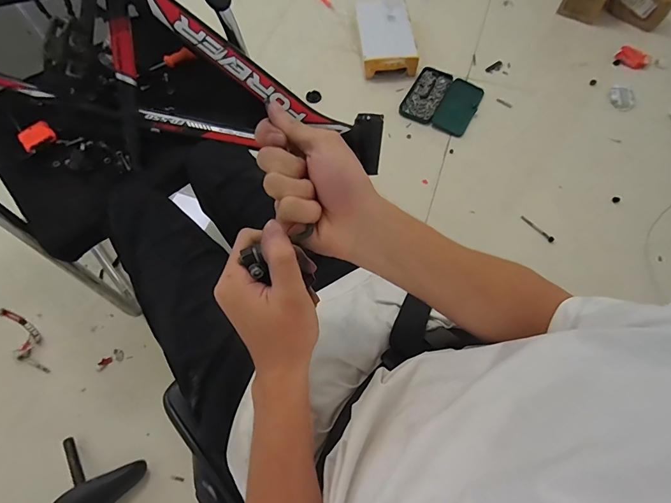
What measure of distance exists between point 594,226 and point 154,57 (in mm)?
1258

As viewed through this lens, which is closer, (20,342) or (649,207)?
(20,342)

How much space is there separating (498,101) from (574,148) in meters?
0.301

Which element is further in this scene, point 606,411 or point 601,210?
point 601,210

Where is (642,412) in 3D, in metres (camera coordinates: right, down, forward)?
(0.168, 0.088, 0.202)

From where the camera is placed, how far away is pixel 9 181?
0.700 m

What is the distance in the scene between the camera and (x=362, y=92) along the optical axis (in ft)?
4.472

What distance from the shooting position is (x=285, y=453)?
277mm

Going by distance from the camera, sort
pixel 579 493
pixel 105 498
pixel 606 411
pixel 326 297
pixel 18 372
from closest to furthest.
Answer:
pixel 579 493 < pixel 606 411 < pixel 326 297 < pixel 105 498 < pixel 18 372

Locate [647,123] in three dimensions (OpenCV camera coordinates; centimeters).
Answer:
(107.8, -44.3, 127.5)

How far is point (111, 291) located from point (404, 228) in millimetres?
776

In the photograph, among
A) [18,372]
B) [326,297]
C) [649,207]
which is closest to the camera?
[326,297]

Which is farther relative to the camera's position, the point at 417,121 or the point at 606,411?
the point at 417,121

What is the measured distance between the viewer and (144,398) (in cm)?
94.9

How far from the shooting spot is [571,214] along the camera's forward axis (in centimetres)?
114.7

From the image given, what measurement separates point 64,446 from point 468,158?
1332 millimetres

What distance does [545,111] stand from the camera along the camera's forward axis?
1317 mm

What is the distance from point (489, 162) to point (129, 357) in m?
1.193

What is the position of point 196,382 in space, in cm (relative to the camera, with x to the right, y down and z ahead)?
(-16.6, 15.8, 46.2)

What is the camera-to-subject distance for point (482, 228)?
115.0 centimetres

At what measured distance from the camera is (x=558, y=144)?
1.253 m

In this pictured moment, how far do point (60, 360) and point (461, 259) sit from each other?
109.4 cm

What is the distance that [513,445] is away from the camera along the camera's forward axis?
0.770 feet
